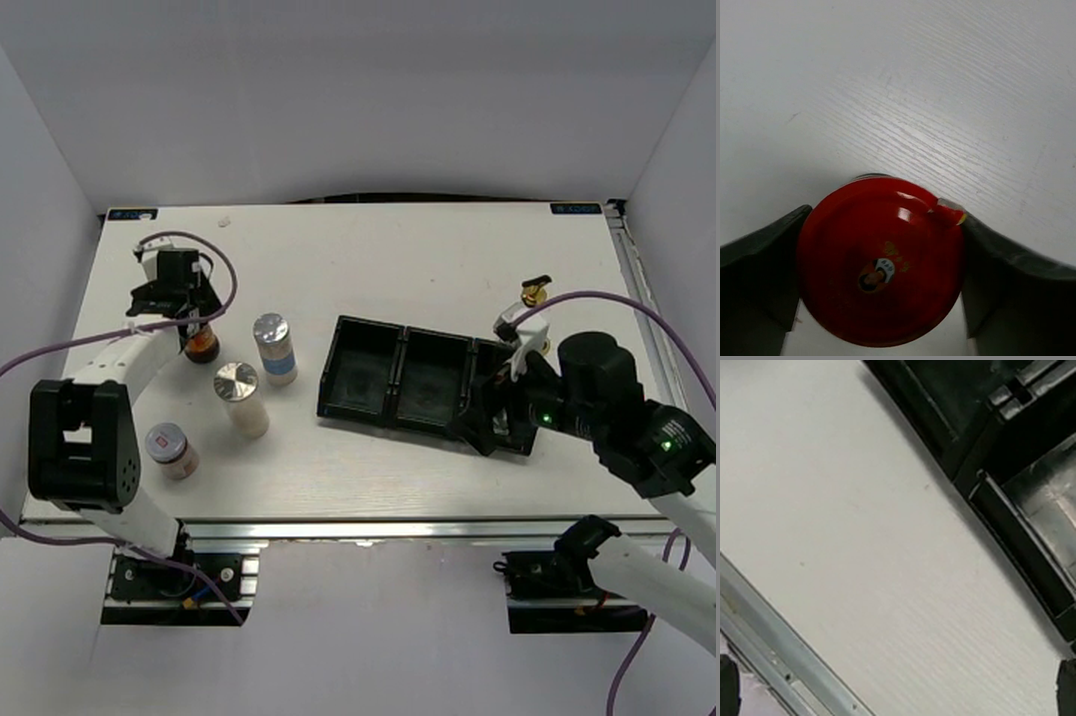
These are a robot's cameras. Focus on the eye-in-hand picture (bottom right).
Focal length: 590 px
Need the closer of the spot at pixel x=1026, y=600 and the spot at pixel x=1013, y=397 to the camera. Return JSON.

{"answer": "spot at pixel x=1013, y=397"}

Looking at this photo, what's the depth of the metal rail @ x=742, y=632 (cm)? Return JSON.

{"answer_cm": 42.1}

When you look at this picture and think about how far things are from the camera, which would you say is nearer, the black three-compartment tray @ x=968, y=458 or the spot at pixel x=850, y=605? Return JSON.

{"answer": "black three-compartment tray @ x=968, y=458"}

What's the distance to the spot at pixel x=734, y=627 from the camera position (cm)? Return JSON.

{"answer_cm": 42.4}

How far into the scene is the spot at pixel x=1002, y=614, counting from the camera (cm)? Return JSON.

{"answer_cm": 37.1}

How far is the spot at pixel x=1004, y=498 to the black three-compartment tray @ x=968, y=458 (cm)? Return JSON.

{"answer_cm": 3.2}

Quick check: how far is the metal rail @ x=742, y=632 from the spot at pixel x=734, y=627 (cm)? Return JSON.

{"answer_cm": 0.7}

